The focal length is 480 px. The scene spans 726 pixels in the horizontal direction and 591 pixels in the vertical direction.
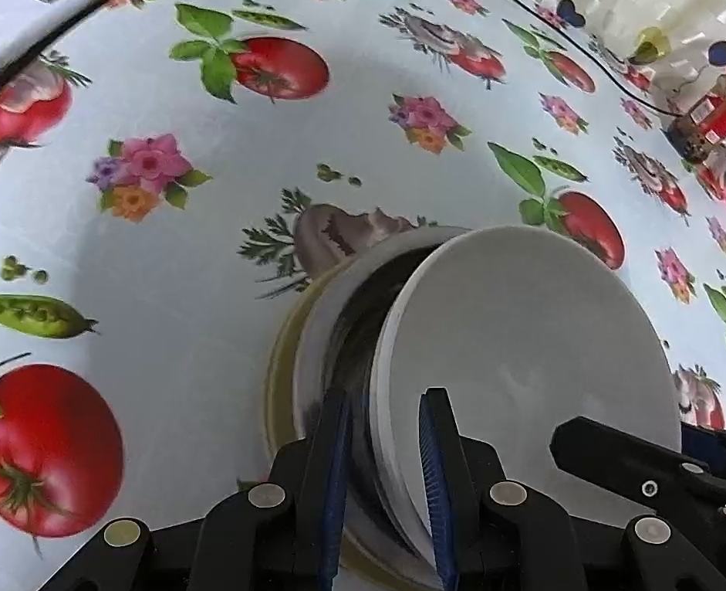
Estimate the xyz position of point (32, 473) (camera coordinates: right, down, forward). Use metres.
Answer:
(-0.126, 0.068, 0.139)

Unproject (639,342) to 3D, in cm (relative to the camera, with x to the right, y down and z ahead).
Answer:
(10.0, 1.8, 15.0)

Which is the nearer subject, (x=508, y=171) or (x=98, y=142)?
(x=98, y=142)

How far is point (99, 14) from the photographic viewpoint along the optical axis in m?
0.243

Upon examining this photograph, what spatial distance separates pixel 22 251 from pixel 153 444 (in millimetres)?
105

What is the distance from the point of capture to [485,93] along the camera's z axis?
1.141 feet

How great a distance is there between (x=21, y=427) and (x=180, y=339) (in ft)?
0.256

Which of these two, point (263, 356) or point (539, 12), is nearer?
point (263, 356)

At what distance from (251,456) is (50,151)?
7.06 inches

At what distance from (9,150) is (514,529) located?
0.263m

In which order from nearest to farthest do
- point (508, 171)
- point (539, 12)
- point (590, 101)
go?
point (508, 171) < point (590, 101) < point (539, 12)

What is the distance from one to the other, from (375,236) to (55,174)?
0.550 feet

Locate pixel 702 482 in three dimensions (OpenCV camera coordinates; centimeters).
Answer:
(9.1, 5.1, 9.7)

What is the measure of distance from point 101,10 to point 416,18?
0.871 ft

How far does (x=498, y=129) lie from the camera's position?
0.329 meters

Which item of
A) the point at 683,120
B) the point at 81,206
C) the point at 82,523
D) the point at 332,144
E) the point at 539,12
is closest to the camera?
the point at 82,523

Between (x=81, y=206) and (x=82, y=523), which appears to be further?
(x=81, y=206)

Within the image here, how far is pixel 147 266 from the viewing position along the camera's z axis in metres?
0.193

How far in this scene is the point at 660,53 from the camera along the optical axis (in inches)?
19.57

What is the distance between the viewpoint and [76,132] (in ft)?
0.675

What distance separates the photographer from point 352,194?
25.0cm

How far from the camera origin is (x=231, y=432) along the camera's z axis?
17.6 centimetres

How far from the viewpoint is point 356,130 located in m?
0.273
